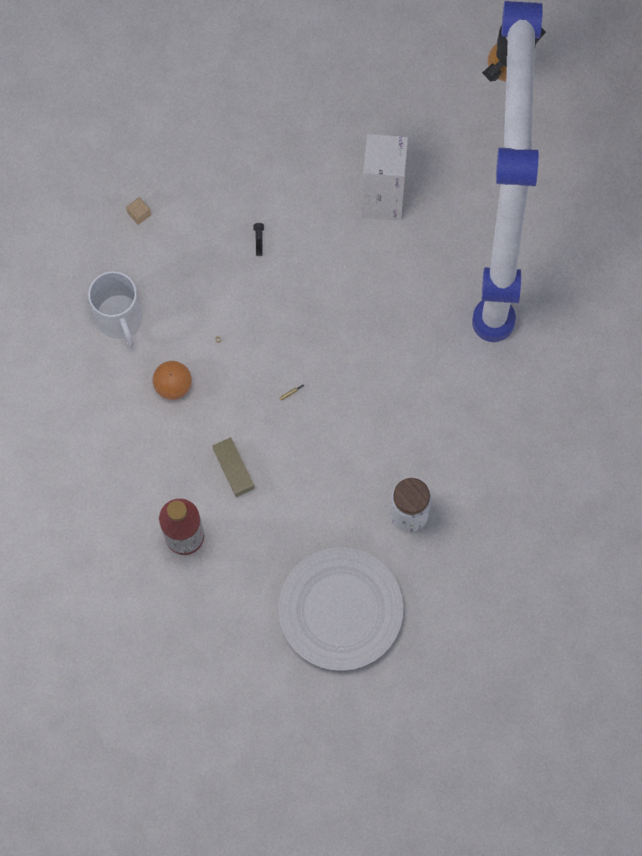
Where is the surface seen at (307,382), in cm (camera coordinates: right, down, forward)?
(-2.3, -7.6, 355.9)

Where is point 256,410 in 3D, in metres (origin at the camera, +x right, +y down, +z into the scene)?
(-0.108, -0.030, 3.547)

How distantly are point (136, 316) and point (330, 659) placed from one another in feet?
2.154

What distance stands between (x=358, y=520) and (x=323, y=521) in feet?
0.185

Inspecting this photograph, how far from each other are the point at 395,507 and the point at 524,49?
29.32 inches

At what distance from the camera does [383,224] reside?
3.636 metres

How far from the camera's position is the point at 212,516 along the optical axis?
11.474 ft

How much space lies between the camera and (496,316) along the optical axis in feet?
11.449

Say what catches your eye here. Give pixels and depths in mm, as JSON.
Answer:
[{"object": "bottle", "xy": [181, 526], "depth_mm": 3339}, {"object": "box", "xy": [384, 176], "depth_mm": 3458}]

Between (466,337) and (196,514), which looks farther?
(466,337)

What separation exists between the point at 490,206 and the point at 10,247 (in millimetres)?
825

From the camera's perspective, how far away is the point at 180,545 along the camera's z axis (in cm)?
341.0

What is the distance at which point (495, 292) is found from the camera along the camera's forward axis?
3.382 metres

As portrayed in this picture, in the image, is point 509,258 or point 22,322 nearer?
point 509,258

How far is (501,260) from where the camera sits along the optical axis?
3327 millimetres

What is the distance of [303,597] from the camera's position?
135.92 inches

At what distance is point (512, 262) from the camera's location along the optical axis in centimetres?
333.2
